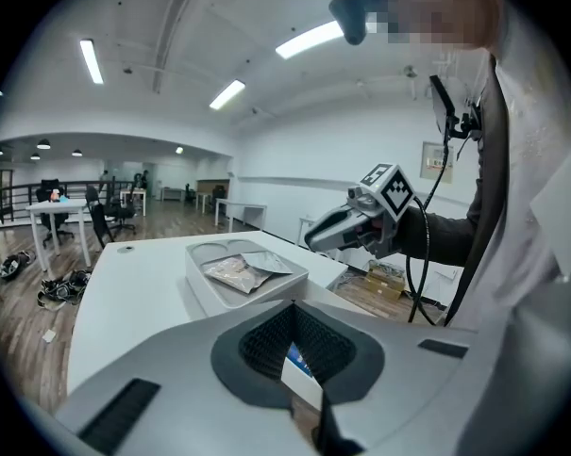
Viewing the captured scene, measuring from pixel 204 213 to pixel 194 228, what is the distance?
1989 millimetres

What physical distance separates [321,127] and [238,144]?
9.508 ft

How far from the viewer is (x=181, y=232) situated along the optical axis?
2.648 meters

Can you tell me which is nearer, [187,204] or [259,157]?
[259,157]

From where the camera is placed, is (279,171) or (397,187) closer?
(397,187)

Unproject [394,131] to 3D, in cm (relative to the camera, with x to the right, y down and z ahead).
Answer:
(162.7, -147.8, 157.5)

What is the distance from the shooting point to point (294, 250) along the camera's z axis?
69.4cm

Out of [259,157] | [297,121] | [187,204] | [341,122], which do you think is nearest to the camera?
[341,122]

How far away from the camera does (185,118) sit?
2.822m

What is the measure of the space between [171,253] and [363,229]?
1.855 feet

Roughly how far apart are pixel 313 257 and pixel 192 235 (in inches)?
112.03

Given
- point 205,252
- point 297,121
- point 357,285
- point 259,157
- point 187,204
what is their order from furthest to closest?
point 187,204 → point 259,157 → point 297,121 → point 357,285 → point 205,252

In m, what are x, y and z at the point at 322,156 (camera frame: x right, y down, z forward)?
(0.669, -1.323, 2.437)

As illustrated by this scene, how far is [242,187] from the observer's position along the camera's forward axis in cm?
430.9

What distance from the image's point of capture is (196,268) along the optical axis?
24.1 cm

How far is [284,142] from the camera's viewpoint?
300.1cm

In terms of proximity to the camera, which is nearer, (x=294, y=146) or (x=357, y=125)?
(x=357, y=125)

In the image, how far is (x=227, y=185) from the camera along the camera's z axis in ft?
15.336

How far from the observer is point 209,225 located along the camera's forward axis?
11.416 feet

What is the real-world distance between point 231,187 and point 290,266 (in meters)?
4.692

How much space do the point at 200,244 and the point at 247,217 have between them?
12.882 feet

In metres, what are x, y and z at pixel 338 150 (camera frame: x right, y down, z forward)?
(0.906, -1.365, 2.223)

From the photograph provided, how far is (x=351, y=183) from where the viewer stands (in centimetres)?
217.7
